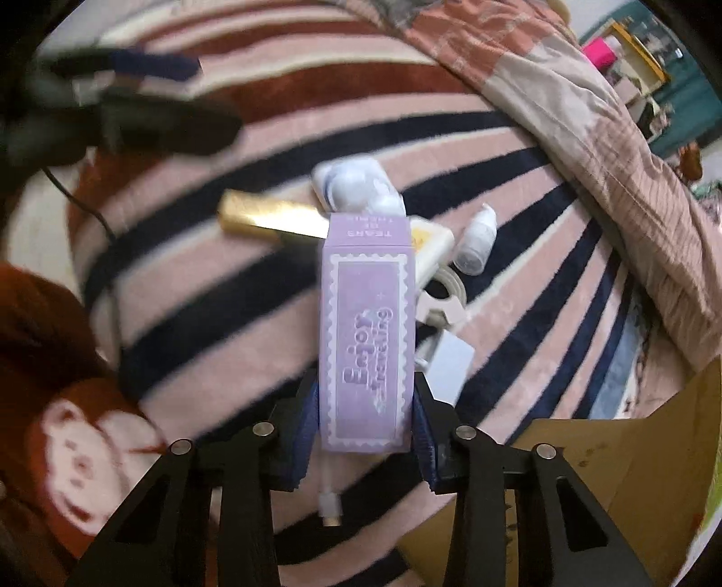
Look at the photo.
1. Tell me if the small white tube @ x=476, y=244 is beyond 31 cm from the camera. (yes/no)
No.
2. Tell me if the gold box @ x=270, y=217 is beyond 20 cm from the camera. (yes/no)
No.
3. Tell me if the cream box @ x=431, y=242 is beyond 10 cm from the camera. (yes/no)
Yes.
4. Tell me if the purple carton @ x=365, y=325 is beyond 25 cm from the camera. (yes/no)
No.
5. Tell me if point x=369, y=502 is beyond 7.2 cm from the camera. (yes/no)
Yes.
